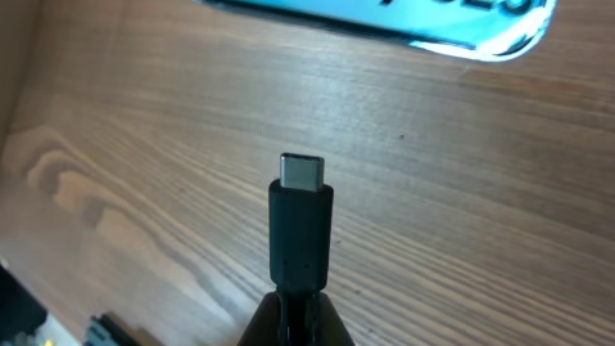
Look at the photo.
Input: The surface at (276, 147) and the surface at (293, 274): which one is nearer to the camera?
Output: The surface at (293, 274).
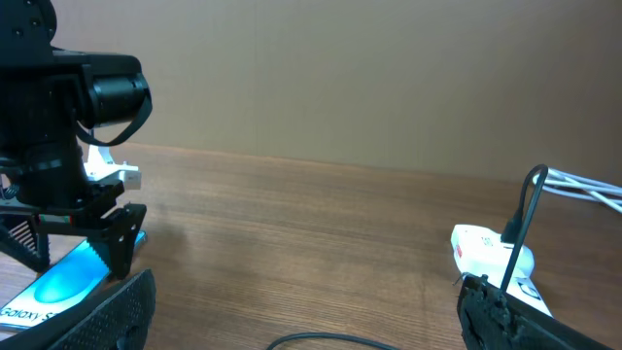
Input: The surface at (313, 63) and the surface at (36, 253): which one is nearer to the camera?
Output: The surface at (36, 253).
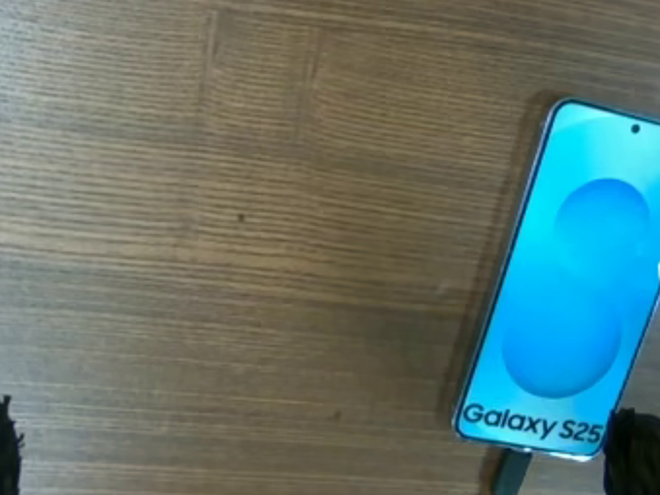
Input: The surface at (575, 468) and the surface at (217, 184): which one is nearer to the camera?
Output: The surface at (217, 184).
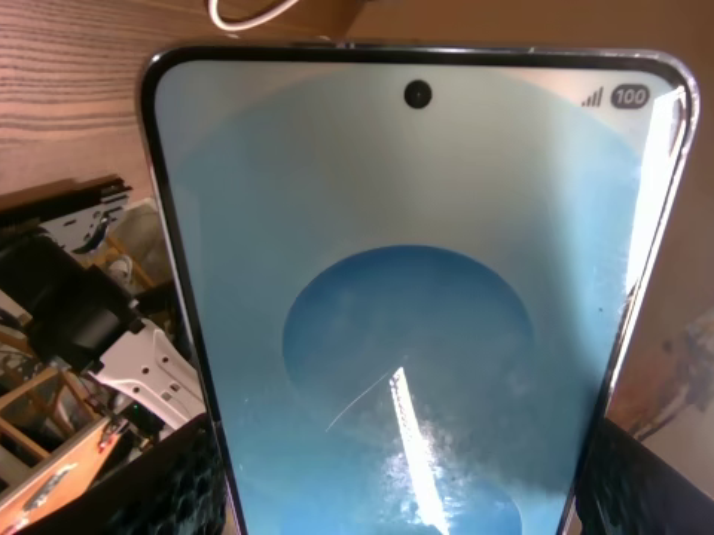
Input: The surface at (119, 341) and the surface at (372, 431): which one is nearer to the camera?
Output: The surface at (372, 431).
